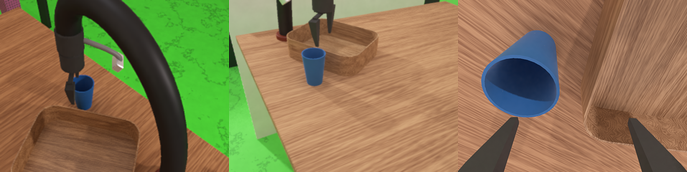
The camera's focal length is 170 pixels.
> How far into the scene is the cup at pixel (524, 77), counting from the camera? Answer in centimeters. Tell me briefly.
Roughly 22.6 centimeters.
> How far into the scene is the spot at pixel (476, 86), counting from the camera? Answer in centimeters. Tell me briefly.
Roughly 29.0 centimeters.
> How far into the scene is the spot at pixel (530, 8), counting from the camera? Answer in centimeters. Tell me briefly.
Roughly 21.9 centimeters.
> How far into the scene is the spot at pixel (554, 98), counting from the camera? Answer in centimeters. Tell me briefly.
Roughly 17.0 centimeters.
> How far into the scene is the spot at pixel (513, 46), counting from the camera? Answer in centimeters. Tell me briefly.
Roughly 16.8 centimeters.
> How far into the scene is the spot at pixel (569, 52), counting from the camera? Answer in centimeters. Tell me briefly.
Roughly 25.5 centimeters.
